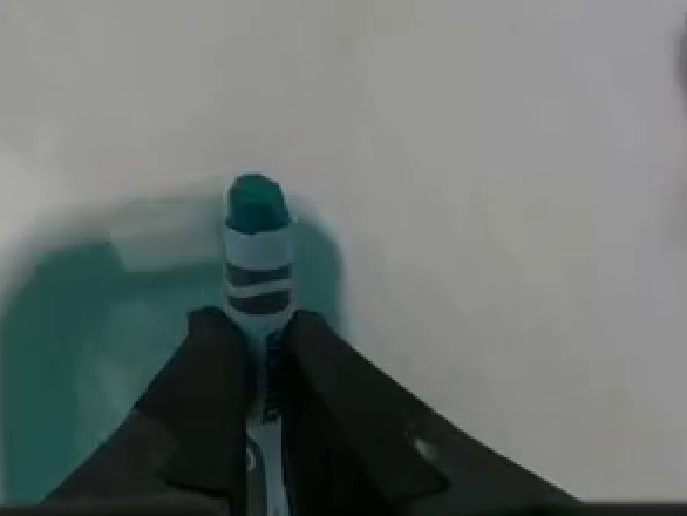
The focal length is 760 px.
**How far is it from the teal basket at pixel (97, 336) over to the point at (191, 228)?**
2.1 in

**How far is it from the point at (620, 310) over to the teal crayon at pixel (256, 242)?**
8.2 in

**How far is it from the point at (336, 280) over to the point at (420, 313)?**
1.2 in

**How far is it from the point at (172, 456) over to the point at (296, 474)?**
1.0 in

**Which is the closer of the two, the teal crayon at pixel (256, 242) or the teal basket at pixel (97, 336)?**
the teal crayon

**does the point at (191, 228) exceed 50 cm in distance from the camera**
no

